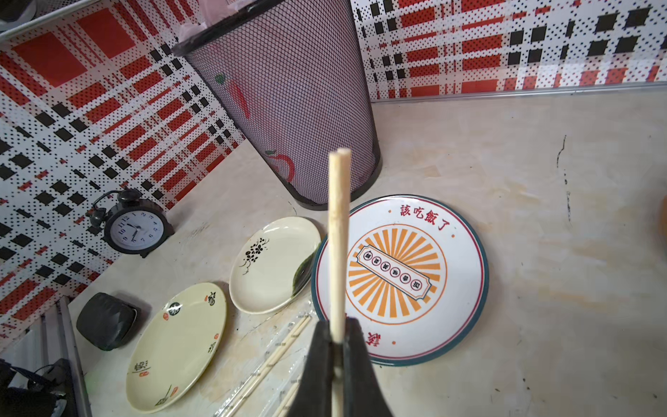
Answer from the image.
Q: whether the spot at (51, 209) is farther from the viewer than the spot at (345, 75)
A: Yes
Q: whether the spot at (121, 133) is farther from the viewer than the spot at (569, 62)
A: Yes
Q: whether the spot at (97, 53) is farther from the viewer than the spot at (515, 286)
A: Yes
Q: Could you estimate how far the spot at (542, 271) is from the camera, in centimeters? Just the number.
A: 24.8
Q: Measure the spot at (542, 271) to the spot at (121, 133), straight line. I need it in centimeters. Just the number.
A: 83.5
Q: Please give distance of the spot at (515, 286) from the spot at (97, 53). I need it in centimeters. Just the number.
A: 85.4
